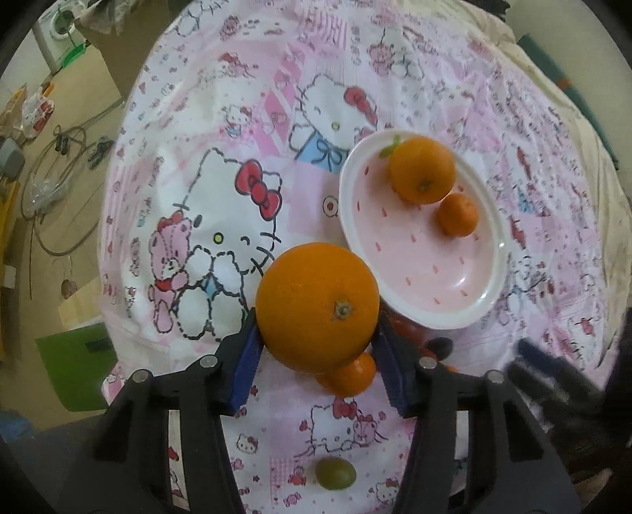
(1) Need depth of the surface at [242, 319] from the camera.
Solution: 151 millimetres
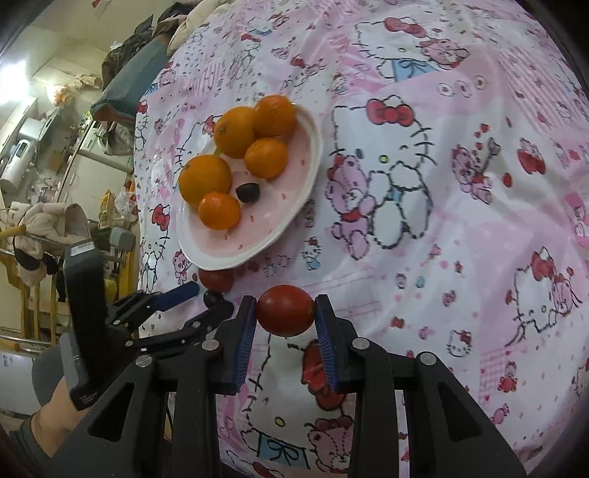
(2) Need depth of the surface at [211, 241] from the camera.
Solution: 240 millimetres
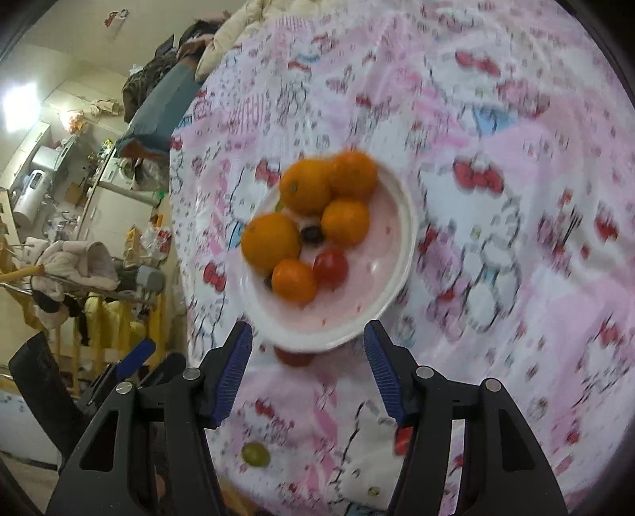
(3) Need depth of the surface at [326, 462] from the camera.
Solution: 167 millimetres
